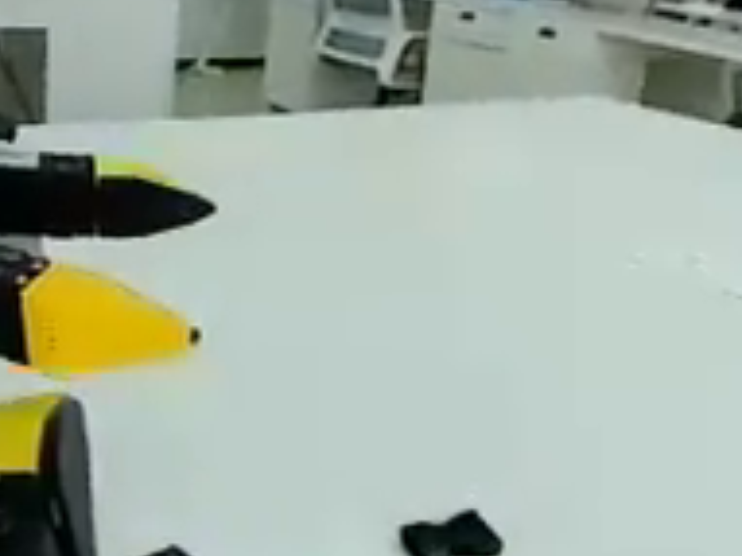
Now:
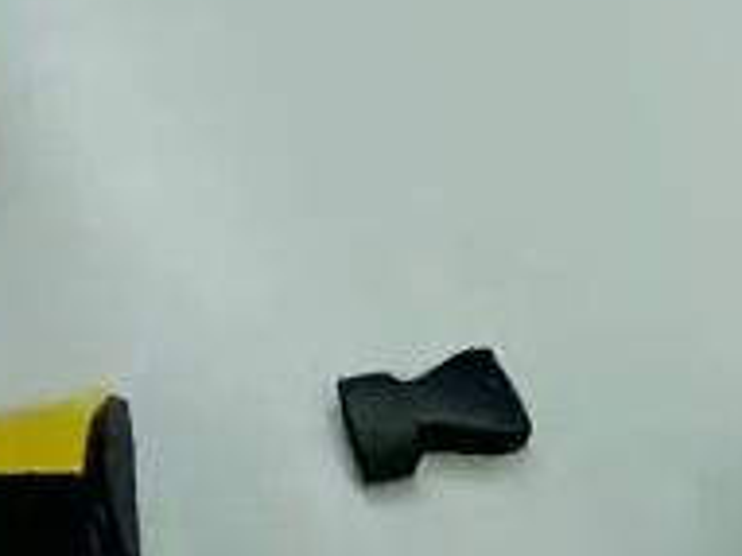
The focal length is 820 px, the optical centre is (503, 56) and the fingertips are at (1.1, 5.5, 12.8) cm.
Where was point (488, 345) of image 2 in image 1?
[475, 508]
